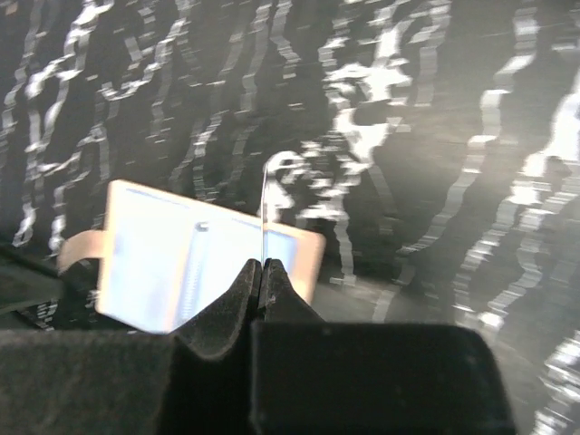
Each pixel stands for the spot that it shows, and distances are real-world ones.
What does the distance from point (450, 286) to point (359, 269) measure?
2.02 inches

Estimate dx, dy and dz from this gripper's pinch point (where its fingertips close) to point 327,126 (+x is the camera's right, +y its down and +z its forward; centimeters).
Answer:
(3.3, -7.3, 8.5)

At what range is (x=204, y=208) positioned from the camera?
26.1cm

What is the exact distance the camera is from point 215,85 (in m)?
0.255

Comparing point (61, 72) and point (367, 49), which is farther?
point (61, 72)

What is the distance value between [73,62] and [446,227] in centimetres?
28.6

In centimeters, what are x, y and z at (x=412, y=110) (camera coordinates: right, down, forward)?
(6.8, -5.9, 21.8)

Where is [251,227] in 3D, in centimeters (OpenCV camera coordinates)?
(-2.5, 0.6, 25.1)

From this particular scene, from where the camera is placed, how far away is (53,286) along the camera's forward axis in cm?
21.9

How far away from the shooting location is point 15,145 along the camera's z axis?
316 mm

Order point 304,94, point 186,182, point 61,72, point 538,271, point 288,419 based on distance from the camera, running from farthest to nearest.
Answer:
point 61,72 → point 186,182 → point 304,94 → point 538,271 → point 288,419

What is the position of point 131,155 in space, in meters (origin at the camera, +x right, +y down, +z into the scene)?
(-0.114, -0.045, 0.280)

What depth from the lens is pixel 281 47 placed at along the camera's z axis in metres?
0.239

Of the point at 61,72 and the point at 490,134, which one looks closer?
the point at 490,134

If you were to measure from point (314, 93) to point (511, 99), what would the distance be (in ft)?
0.346

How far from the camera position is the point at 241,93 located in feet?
0.819

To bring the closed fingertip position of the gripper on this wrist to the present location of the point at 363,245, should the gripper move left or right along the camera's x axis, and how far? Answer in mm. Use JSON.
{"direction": "right", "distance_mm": 54}

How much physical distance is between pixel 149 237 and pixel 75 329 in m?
0.114

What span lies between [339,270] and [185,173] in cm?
12.2

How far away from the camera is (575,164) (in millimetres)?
196

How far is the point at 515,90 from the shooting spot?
20.2cm

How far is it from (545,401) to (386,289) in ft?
0.329

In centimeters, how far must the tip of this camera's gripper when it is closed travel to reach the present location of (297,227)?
9.8

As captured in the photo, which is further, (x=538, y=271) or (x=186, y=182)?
(x=186, y=182)

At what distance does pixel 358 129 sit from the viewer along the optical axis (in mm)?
228

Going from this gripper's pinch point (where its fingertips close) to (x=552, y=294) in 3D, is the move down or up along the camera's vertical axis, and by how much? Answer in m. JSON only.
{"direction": "down", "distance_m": 0.021}

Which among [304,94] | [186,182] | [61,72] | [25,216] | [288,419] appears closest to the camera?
[288,419]
